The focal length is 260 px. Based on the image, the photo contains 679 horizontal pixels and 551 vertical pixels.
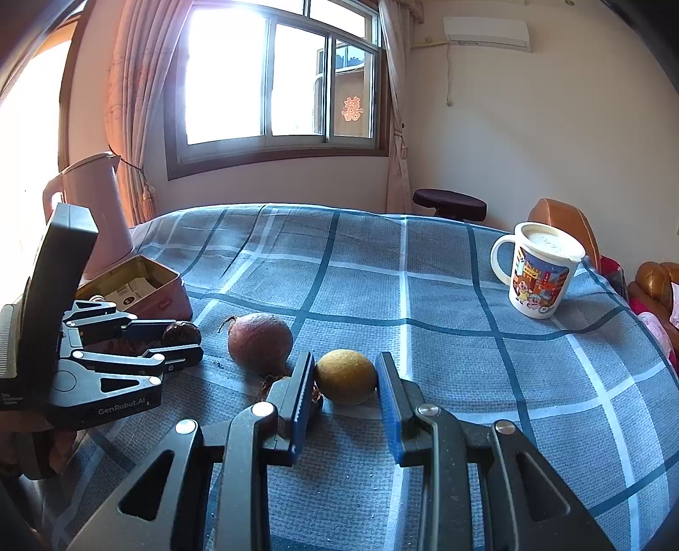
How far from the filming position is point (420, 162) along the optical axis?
2.210 metres

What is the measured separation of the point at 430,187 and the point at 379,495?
256.6 cm

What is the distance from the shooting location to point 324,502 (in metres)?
0.112

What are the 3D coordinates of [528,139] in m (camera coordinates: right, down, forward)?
(1.549, -1.268, 1.466)

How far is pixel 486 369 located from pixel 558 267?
0.472ft

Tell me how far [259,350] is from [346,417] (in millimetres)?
76

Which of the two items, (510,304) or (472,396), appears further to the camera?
(510,304)

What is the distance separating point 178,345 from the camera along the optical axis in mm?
183

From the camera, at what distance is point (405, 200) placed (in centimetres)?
225.2

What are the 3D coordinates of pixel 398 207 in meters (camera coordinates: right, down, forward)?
(0.518, -0.782, 2.299)

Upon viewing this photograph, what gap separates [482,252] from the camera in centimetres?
33.5

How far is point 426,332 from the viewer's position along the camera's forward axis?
0.237m

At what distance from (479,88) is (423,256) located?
2345 millimetres

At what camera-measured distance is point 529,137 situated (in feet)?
4.769

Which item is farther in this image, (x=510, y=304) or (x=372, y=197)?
(x=372, y=197)

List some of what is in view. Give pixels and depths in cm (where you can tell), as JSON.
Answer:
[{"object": "dark stool", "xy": [450, 206], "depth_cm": 173.5}, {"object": "cartoon mug", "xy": [541, 271], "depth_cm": 22.6}, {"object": "tin", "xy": [170, 276]}, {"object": "pink jug", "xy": [98, 212]}, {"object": "small yellow-brown fruit", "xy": [346, 377], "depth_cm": 11.1}]

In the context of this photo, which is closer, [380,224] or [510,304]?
[510,304]

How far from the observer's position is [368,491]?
0.117 meters
